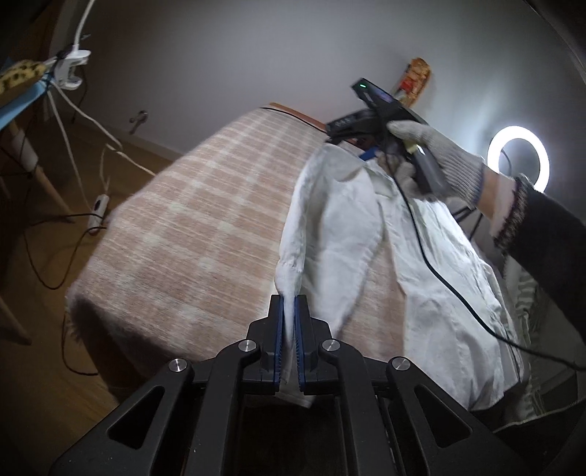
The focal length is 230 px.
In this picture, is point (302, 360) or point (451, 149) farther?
point (451, 149)

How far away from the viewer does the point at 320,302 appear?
17.5cm

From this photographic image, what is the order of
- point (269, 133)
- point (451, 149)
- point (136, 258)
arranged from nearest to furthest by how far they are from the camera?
point (136, 258)
point (451, 149)
point (269, 133)

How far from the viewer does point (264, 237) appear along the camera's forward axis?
199 mm

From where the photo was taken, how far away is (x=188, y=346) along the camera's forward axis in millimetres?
116

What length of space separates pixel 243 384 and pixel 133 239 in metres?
0.14

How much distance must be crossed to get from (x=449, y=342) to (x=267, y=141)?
39.3cm

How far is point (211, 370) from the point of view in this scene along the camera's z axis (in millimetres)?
61

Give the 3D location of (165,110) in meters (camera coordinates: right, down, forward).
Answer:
(-0.446, -0.482, 0.612)

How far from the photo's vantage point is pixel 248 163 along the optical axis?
0.27 m

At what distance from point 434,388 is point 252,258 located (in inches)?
6.03

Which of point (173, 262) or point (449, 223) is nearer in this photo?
point (173, 262)

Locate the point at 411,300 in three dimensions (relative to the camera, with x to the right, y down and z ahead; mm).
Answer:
(143, 65, 231)

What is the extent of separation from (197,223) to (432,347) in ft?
0.90

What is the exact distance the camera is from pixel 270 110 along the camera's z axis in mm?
461

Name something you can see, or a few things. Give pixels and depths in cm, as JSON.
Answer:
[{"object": "checked blanket", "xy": [205, 219], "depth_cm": 18.2}]

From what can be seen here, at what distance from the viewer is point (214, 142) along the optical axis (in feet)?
0.88

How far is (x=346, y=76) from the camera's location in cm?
49.2
